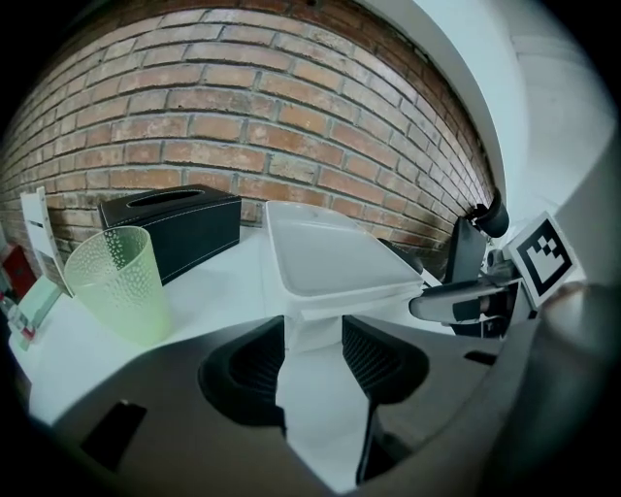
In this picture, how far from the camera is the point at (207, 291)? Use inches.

6.4in

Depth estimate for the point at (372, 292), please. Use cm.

12.8cm

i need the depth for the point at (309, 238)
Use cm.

19.1cm

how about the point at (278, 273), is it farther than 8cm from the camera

yes

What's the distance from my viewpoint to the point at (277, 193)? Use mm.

332mm

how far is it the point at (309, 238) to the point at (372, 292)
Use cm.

10.3cm

